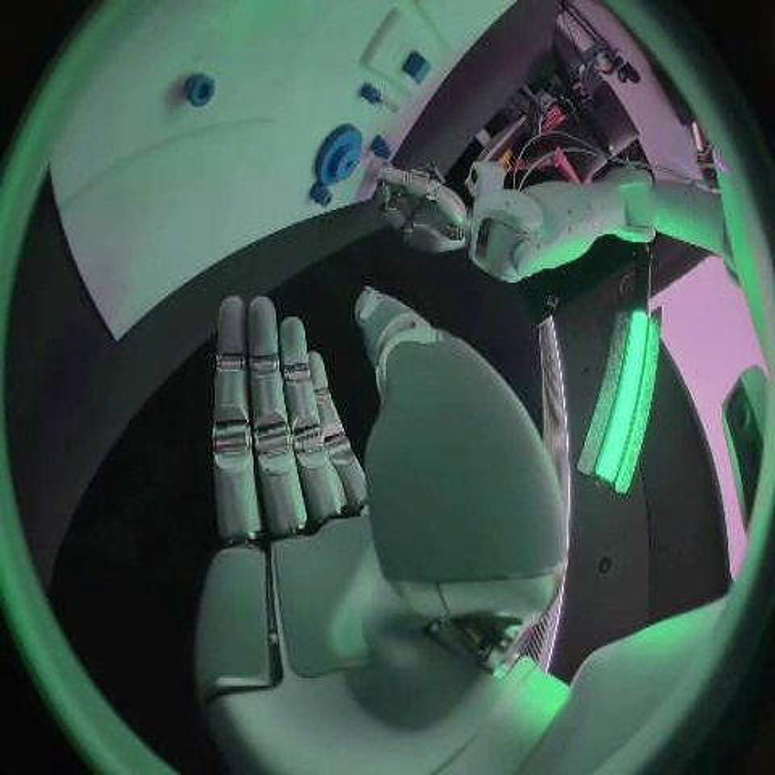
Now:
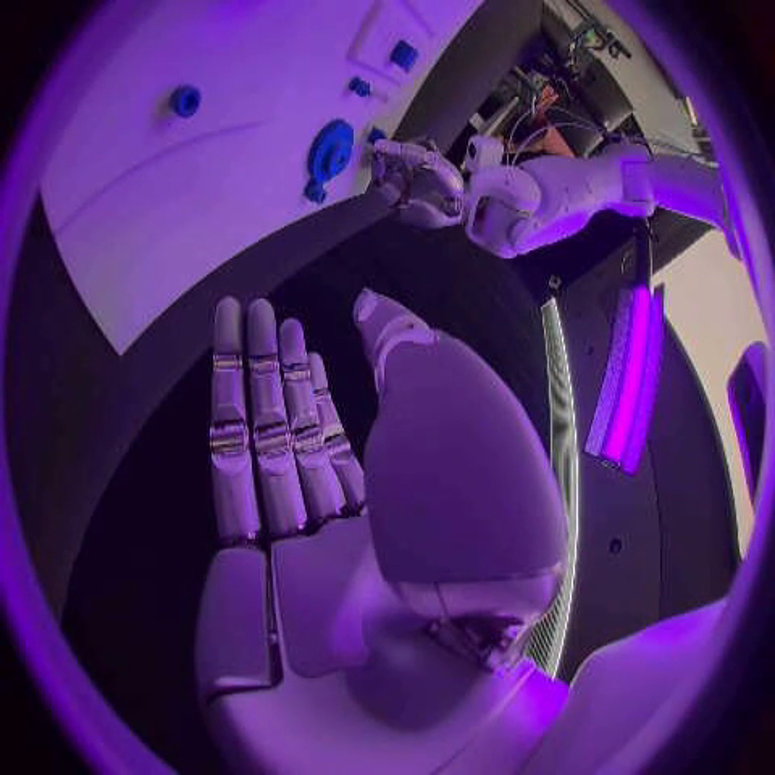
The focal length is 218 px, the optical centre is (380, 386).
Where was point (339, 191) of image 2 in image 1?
[345, 196]
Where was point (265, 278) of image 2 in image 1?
[267, 278]
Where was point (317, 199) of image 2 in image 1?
[322, 202]
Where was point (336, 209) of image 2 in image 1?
[341, 213]
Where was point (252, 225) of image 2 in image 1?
[257, 221]
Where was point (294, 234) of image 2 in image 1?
[298, 235]
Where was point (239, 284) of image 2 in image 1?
[241, 282]
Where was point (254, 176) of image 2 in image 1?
[262, 173]
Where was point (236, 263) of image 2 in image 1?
[239, 258]
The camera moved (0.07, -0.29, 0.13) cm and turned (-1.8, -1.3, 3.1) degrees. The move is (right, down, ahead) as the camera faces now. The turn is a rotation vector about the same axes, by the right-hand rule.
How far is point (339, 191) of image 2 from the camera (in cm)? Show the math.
Same point in image 1: (345, 196)
Lens distortion: too large to triangulate
Depth by eye ≈ 27.0 cm
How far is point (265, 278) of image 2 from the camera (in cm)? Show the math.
Same point in image 1: (267, 278)
Lens distortion: too large to triangulate
Depth by eye ≈ 27.7 cm
